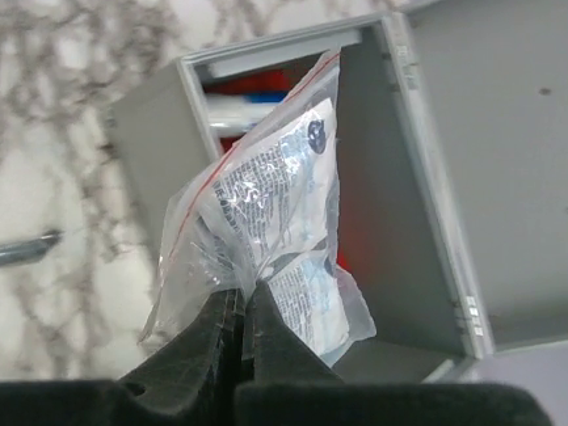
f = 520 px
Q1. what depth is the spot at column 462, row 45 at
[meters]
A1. From where the picture was taken, the spot at column 462, row 45 is about 0.360 m away.

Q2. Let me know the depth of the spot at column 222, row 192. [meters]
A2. The z-distance from the camera to the spot at column 222, row 192 is 0.141 m.

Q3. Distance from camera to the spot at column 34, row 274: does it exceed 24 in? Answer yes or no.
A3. No

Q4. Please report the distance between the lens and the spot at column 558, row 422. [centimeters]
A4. The estimated depth of the spot at column 558, row 422 from the camera is 52.2 cm.

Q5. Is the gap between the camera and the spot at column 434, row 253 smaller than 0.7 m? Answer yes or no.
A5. Yes

